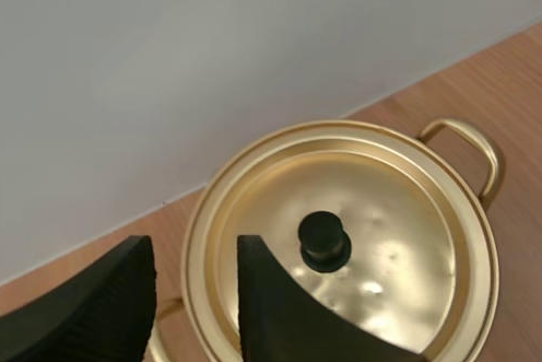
From this photo, how wide is the black knob?
a. 50 millimeters
b. 23 millimeters
c. 34 millimeters
-> b
